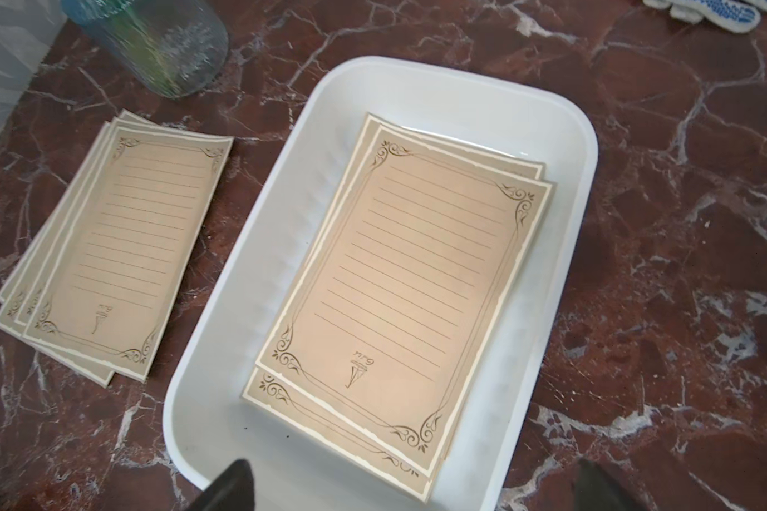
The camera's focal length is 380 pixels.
Operator: The stationery paper at 380,332 — how wide is it in reality? A rough figure will do.
Robot: roughly 18 cm
Operator: What's the distance from my viewpoint to the stationery paper at 380,332? A rough figure will do.
Robot: roughly 34 cm
